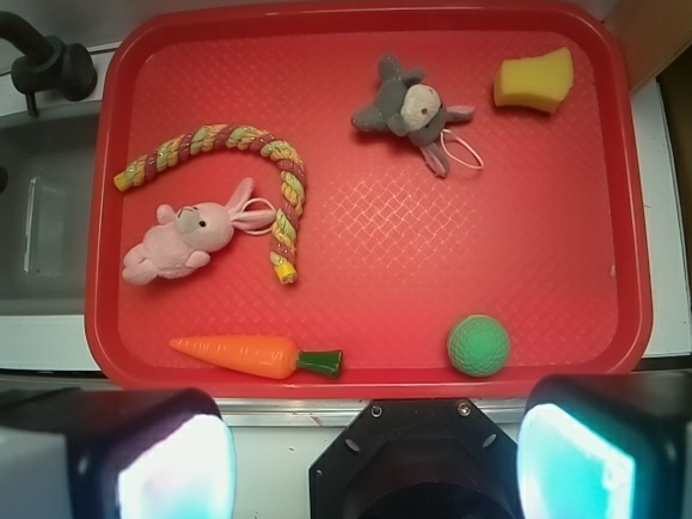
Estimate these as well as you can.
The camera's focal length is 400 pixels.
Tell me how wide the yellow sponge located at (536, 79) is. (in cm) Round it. A gripper closing on the yellow sponge located at (536, 79) needs an opening of about 4 centimeters.
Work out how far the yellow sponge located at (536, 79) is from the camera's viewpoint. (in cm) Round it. In this image, the depth of the yellow sponge located at (536, 79) is roughly 28 centimeters.
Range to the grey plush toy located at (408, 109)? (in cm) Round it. Measured from the camera, the grey plush toy located at (408, 109) is 28 centimeters away.
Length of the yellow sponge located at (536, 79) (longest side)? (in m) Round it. Judging from the image, the yellow sponge located at (536, 79) is about 0.06 meters long.
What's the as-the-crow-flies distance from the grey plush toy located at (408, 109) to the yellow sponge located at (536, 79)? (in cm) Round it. The direct distance between the grey plush toy located at (408, 109) and the yellow sponge located at (536, 79) works out to 10 centimeters.
